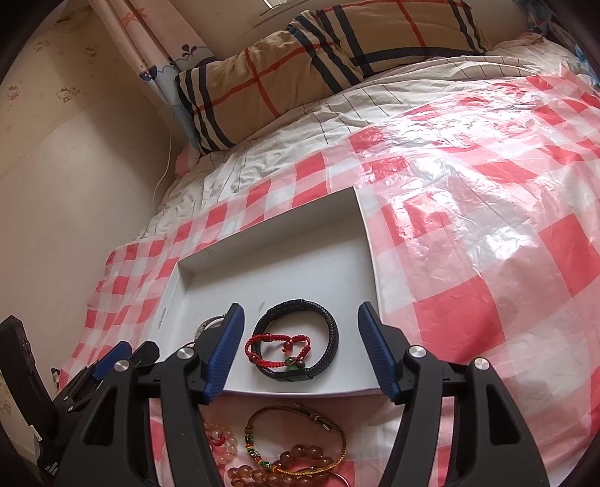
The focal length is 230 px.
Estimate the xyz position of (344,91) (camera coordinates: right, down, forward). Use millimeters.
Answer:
(126, -462, 546)

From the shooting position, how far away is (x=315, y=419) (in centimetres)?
13.3

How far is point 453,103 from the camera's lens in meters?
0.280

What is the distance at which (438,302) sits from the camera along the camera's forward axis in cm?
14.0

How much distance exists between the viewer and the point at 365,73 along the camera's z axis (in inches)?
22.03

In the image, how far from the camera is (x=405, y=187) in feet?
0.749

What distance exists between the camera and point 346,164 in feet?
1.077

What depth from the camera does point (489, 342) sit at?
10.0cm

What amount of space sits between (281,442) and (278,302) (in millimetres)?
134

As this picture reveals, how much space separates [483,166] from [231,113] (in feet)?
2.514

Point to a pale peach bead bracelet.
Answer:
[221,442]

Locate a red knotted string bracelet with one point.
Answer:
(270, 343)

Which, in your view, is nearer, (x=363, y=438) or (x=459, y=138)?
(x=363, y=438)

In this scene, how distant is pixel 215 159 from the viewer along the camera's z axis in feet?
2.639

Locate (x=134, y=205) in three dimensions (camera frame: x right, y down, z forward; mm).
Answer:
(-685, -184, 750)

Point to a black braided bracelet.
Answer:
(329, 322)

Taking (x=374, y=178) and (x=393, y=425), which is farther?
(x=374, y=178)

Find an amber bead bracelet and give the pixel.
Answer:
(292, 457)

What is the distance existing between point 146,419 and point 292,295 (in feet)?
0.575

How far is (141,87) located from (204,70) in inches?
21.03

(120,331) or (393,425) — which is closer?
(393,425)
